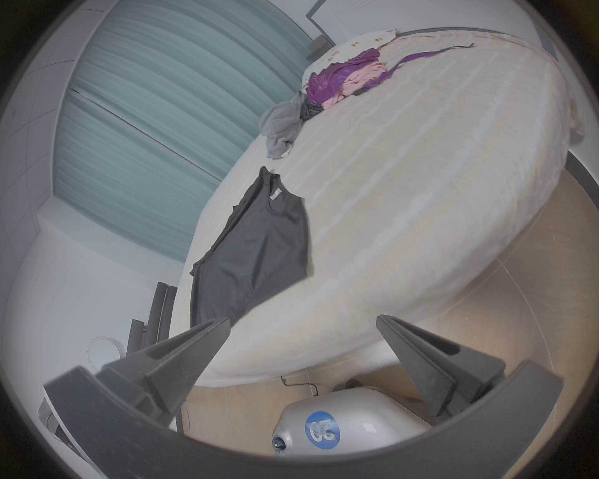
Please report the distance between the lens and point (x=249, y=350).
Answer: It's roughly 24.8 cm from the lens.
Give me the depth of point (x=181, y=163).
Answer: Around 138.0 cm.
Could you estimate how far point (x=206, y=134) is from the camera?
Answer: Roughly 127.7 cm.
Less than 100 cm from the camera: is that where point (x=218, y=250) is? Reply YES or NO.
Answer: YES.
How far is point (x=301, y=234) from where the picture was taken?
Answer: Close to 25.9 cm.
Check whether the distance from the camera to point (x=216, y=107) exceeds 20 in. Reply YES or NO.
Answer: YES.
